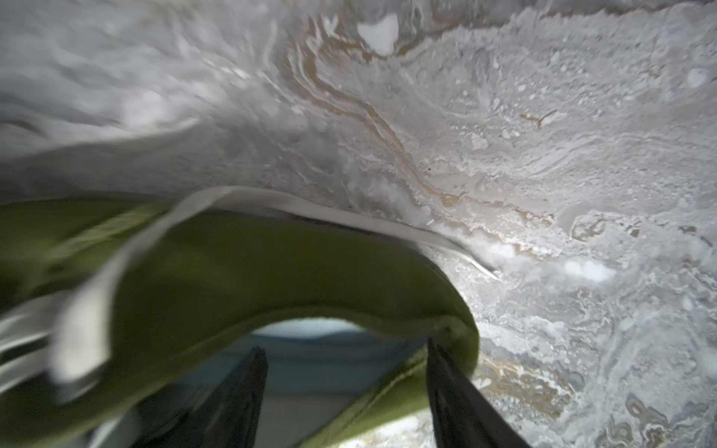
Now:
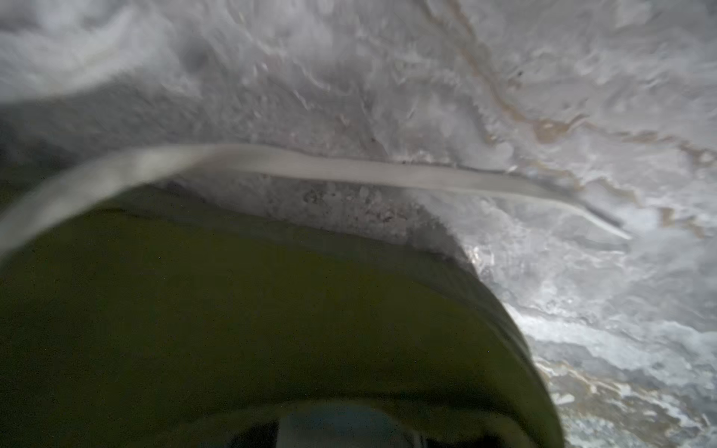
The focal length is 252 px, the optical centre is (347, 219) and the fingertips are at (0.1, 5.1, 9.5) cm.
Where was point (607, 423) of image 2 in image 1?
[515, 400]
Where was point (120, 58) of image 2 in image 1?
[179, 147]
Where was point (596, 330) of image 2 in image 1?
[495, 326]
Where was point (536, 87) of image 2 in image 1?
[438, 176]
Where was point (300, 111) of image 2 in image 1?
[302, 184]
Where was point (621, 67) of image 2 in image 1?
[479, 168]
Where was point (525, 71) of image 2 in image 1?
[432, 168]
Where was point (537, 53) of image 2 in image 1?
[437, 159]
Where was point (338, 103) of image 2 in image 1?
[326, 180]
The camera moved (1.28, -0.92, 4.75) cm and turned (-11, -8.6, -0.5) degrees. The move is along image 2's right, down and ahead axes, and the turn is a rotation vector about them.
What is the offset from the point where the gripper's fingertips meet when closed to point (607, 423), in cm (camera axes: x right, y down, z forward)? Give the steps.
In image 1: (515, 400)
Lens distortion: small
With the camera's turn undone = (515, 400) rotated by (11, 8.6, 0.5) degrees = (550, 352)
Disparity in y = 352 - 423 = -71 px
Pixels from centre = 352 - 219 = 133 px
Depth = (focal length * move down - pixels from centre * move ahead) / disparity = (252 * (-0.92) - 133 * 4.75) / (-71) = (-231.84 - 631.75) / (-71) = -863.59 / (-71) = 12.2 cm
Right of the camera: about 12.7 cm
Down from the camera: about 9.3 cm
Offset = (right, down, depth) - fingertips = (12.7, 9.3, 12.2) - (0.1, 5.1, 9.5) = (12.6, 4.2, 2.7) cm
Between the fingers? no
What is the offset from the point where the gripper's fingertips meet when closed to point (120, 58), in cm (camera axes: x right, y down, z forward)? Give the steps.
In image 1: (179, 147)
Lens distortion: small
With the camera's turn undone = (179, 147) rotated by (11, 8.6, 0.5) degrees = (220, 98)
Disparity in x = 220 - 120 = 100 px
Pixels from centre = 220 - 347 = -127 px
Depth = (focal length * move right - pixels from centre * move ahead) / disparity = (252 * 1.28 - (-127) * 4.75) / 100 = (322.56 - (-603.25)) / 100 = 925.81 / 100 = 9.3 cm
Right of the camera: about -8.4 cm
Down from the camera: about -5.5 cm
Offset = (right, down, depth) - fingertips = (-8.4, -5.5, 9.3) - (0.1, 5.1, 9.5) = (-8.5, -10.6, -0.2) cm
Between the fingers? no
